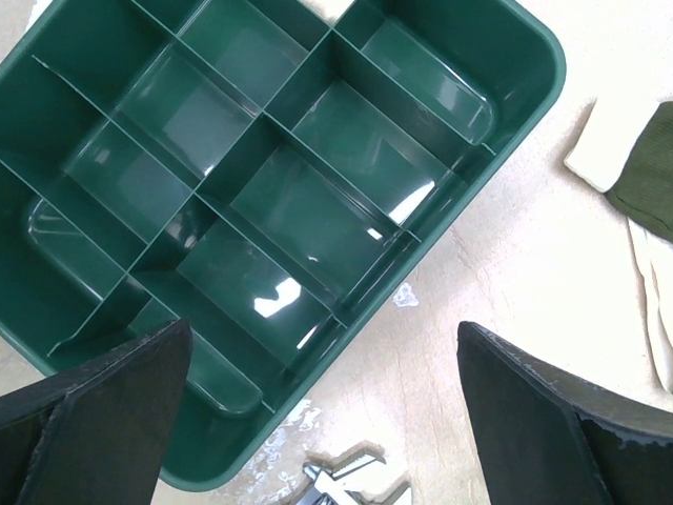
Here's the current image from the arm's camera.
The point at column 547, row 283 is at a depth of 309 mm.
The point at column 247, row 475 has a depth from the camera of 320 mm.
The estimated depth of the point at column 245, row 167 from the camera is 294 mm.
